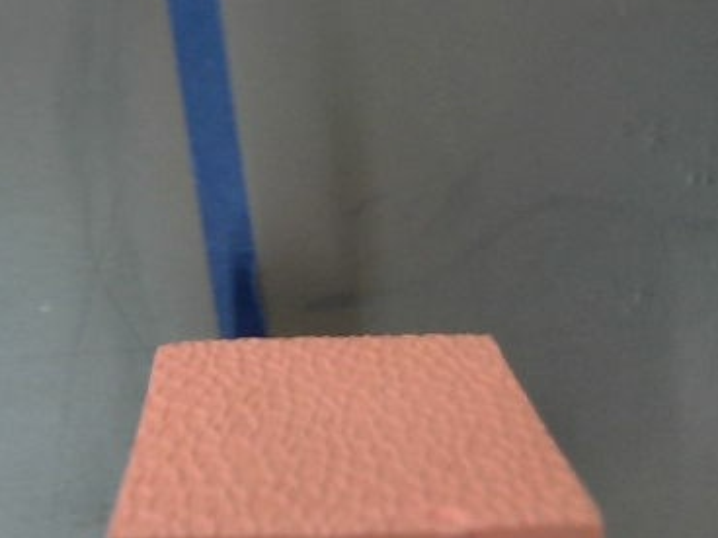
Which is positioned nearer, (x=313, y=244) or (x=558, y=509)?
(x=558, y=509)

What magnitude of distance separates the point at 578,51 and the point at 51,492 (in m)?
0.157

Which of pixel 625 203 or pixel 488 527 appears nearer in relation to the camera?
pixel 488 527

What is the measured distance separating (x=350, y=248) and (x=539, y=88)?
0.175ft

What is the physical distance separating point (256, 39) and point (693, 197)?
4.00 inches

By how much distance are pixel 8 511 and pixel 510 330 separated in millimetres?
127

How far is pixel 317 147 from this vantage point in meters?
0.197

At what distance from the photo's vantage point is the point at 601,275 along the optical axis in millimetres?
209

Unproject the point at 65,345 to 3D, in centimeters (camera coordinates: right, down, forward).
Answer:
(-6.8, 1.8, 20.5)

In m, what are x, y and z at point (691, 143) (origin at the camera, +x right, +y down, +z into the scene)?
(0.072, -0.027, 0.203)

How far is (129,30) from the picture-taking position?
18.8 cm

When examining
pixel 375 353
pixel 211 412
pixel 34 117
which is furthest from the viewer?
pixel 34 117

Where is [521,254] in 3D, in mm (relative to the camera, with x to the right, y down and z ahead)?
(36, -3, 207)

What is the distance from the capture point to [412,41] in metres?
0.193

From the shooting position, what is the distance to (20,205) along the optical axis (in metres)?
0.196

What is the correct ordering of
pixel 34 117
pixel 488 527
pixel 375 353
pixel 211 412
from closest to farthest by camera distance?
pixel 488 527
pixel 211 412
pixel 375 353
pixel 34 117

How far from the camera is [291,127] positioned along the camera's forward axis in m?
0.196

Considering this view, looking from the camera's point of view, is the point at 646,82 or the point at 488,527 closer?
the point at 488,527

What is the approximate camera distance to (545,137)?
0.657 feet

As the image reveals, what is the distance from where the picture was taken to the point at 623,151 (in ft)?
0.664

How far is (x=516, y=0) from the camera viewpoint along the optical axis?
0.632ft

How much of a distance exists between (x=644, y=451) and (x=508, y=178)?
0.073 metres

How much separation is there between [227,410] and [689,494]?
131mm
